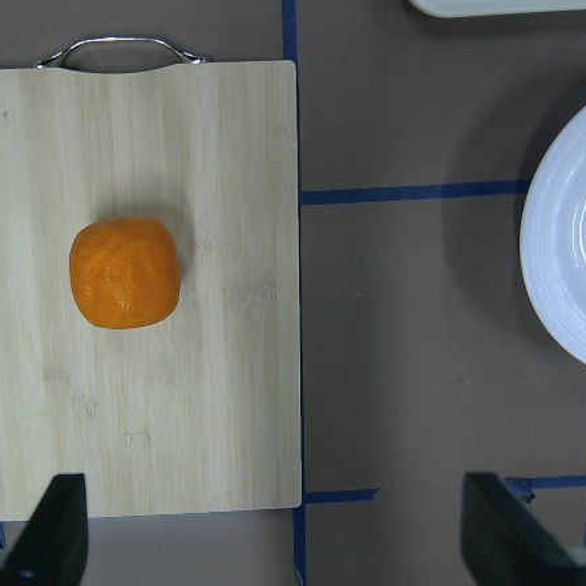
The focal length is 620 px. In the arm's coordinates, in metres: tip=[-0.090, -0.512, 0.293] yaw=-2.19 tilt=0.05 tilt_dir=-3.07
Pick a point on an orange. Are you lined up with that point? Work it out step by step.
Orange: pixel (125, 266)
Going straight down, the gripper lands at: (229, 290)
Error right in the picture ≈ -0.064 m
Error up in the picture ≈ 0.029 m
Picture right, in the arm's axes = (cos(yaw), sin(yaw)) = (cos(-2.19), sin(-2.19)) = (-0.580, -0.814)
Picture up, in the arm's axes = (-sin(yaw), cos(yaw)) = (0.814, -0.580)
Move = error right * picture right + error up * picture up = -0.064 * (-0.580, -0.814) + 0.029 * (0.814, -0.580) = (0.061, 0.035) m
Goal = tip + move = (-0.090, -0.512) + (0.061, 0.035) = (-0.029, -0.477) m
Length of the move = sqrt(0.061^2 + 0.035^2) = 0.070 m
Lined up (within 0.02 m)? 0.070 >= 0.02, so no
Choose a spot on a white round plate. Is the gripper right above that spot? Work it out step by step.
White round plate: pixel (582, 219)
Going straight down, the gripper lands at: (229, 290)
Error right in the picture ≈ 0.254 m
Error up in the picture ≈ 0.045 m
Picture right, in the arm's axes = (cos(yaw), sin(yaw)) = (cos(-2.19), sin(-2.19)) = (-0.580, -0.814)
Picture up, in the arm's axes = (-sin(yaw), cos(yaw)) = (0.814, -0.580)
Move = error right * picture right + error up * picture up = 0.254 * (-0.580, -0.814) + 0.045 * (0.814, -0.580) = (-0.111, -0.233) m
Goal = tip + move = (-0.090, -0.512) + (-0.111, -0.233) = (-0.201, -0.745) m
Length of the move = sqrt((-0.111)^2 + (-0.233)^2) = 0.258 m
Lined up (within 0.02 m)? 0.258 >= 0.02, so no
